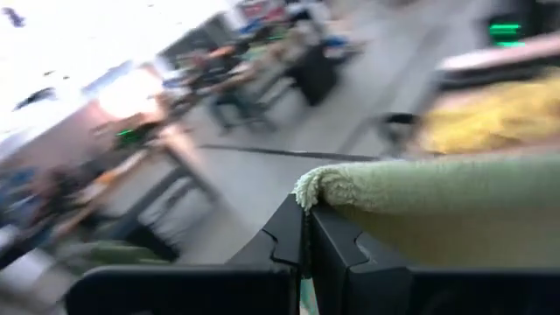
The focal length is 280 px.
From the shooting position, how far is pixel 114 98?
3655mm

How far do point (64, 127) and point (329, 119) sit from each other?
313.0cm

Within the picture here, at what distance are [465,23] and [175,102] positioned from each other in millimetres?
3684

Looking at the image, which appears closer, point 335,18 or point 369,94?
point 369,94

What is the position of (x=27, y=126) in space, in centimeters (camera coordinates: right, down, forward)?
(-302.7, -40.1, 333.2)

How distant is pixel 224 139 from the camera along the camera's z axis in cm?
461.6

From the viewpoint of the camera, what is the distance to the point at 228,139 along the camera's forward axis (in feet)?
15.04

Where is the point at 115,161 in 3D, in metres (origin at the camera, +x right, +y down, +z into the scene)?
(-2.004, 0.015, 3.394)

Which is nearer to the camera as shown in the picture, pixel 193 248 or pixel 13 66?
pixel 193 248

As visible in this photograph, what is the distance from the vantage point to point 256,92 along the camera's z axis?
4.04 metres

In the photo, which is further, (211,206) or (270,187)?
(211,206)

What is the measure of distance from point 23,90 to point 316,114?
137.81 inches

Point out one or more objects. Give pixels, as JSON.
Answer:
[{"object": "green towel", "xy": [317, 185]}]

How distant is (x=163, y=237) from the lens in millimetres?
2818

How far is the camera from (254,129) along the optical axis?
14.432ft

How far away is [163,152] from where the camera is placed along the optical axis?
3341mm

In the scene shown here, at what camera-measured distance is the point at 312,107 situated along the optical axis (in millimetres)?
3792

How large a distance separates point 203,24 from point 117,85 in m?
1.42
